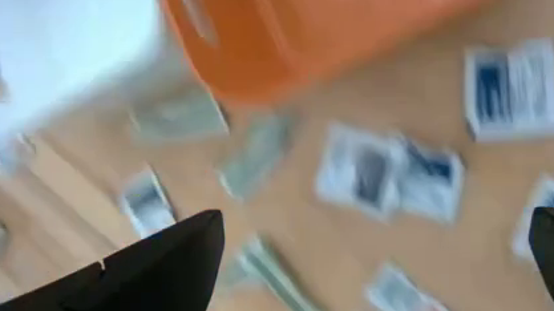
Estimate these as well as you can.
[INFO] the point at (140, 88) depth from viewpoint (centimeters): 36
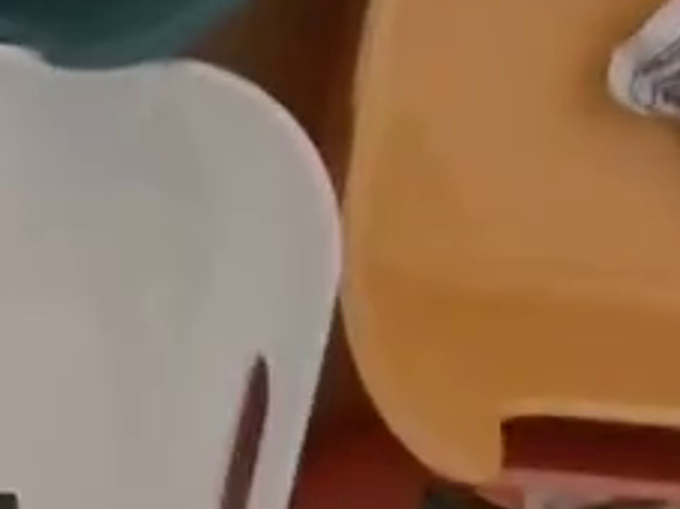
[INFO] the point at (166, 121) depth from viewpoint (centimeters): 20
